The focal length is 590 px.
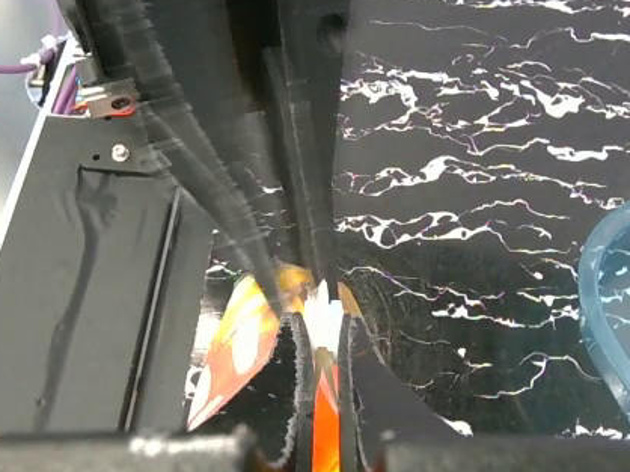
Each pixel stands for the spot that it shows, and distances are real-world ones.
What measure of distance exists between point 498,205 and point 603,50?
21.3cm

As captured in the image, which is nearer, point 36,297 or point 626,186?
point 36,297

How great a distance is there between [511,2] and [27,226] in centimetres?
49.2

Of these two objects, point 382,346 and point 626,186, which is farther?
point 626,186

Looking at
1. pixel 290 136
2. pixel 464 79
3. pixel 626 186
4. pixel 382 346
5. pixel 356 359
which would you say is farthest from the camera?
pixel 464 79

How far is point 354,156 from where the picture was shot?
1.648 feet

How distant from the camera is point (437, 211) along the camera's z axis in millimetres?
479

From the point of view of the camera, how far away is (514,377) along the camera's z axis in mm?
419

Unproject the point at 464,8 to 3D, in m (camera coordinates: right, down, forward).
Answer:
(0.148, -0.224, 0.580)

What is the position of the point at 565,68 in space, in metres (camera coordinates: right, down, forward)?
(0.236, -0.157, 0.548)

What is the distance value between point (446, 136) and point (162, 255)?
0.851 feet

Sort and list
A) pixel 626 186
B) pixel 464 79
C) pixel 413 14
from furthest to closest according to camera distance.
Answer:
pixel 413 14, pixel 464 79, pixel 626 186

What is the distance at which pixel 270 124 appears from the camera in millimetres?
150

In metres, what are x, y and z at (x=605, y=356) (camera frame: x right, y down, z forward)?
(0.175, 0.073, 0.347)

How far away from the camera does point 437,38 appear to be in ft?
1.84

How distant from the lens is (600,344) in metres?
0.35

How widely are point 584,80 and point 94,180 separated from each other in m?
0.44

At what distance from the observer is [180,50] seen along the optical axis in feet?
0.43

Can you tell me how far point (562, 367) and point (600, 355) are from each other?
7.5cm

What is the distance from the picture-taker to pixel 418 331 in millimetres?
435

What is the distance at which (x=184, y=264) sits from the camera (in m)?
0.46

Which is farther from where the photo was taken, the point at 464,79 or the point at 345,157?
the point at 464,79

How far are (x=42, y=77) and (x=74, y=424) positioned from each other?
311 millimetres
